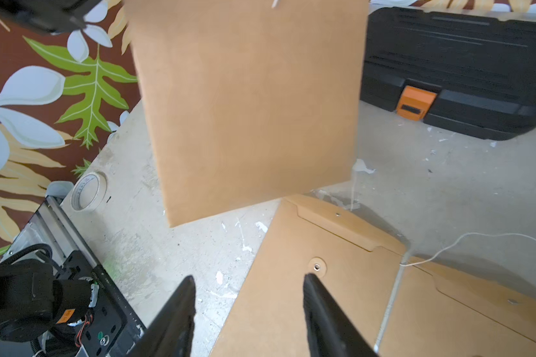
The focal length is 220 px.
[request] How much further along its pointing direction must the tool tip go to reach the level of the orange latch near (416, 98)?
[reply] That'd be 9.6 inches.
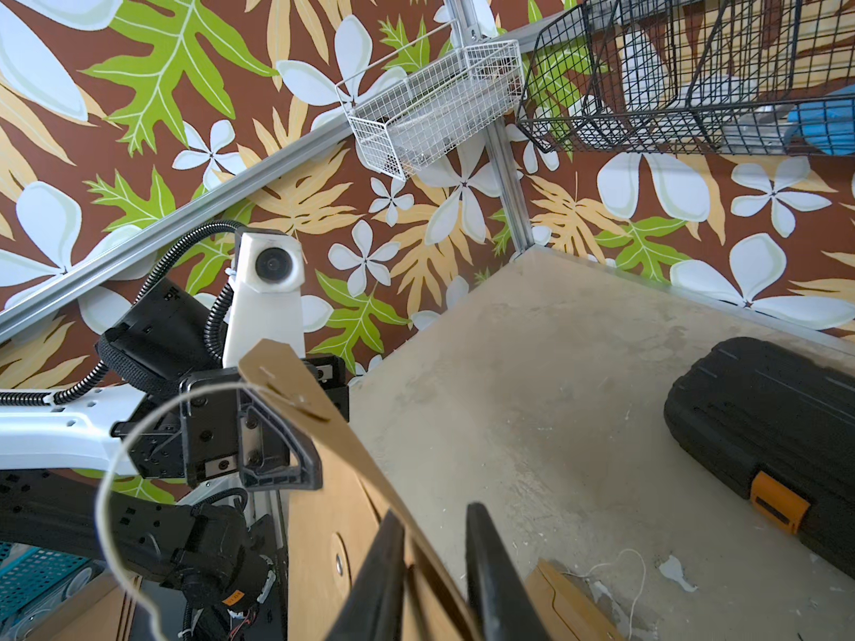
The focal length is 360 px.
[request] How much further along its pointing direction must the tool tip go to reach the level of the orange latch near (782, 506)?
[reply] That'd be 6.2 inches.
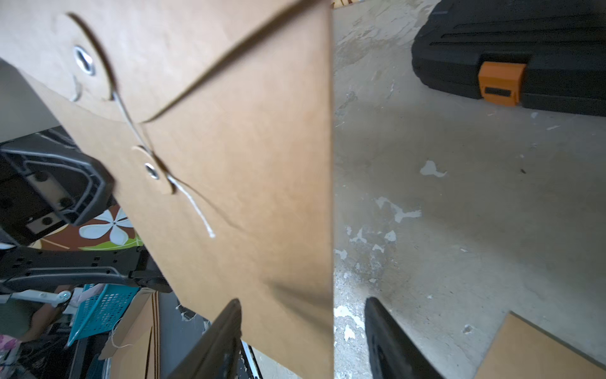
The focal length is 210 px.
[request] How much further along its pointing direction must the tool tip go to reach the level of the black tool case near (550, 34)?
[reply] That'd be 6.9 inches.
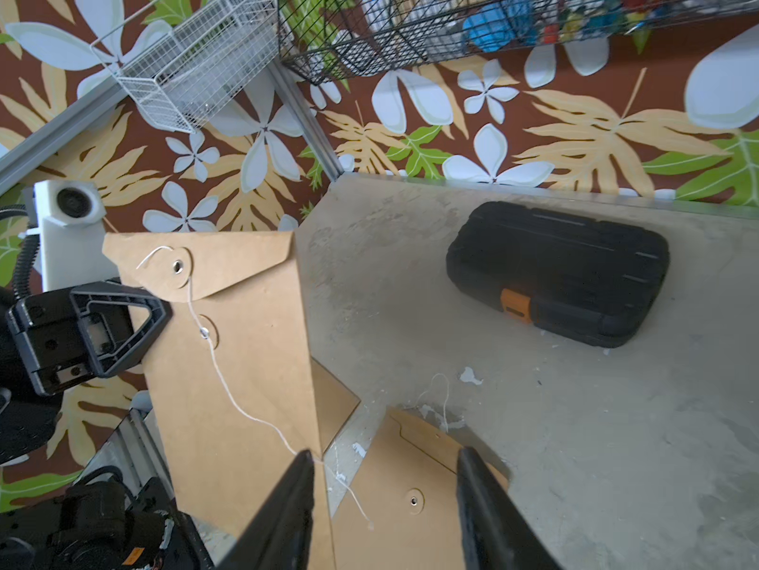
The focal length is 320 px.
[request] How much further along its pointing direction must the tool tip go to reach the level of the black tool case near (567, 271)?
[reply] That'd be 11.5 inches.
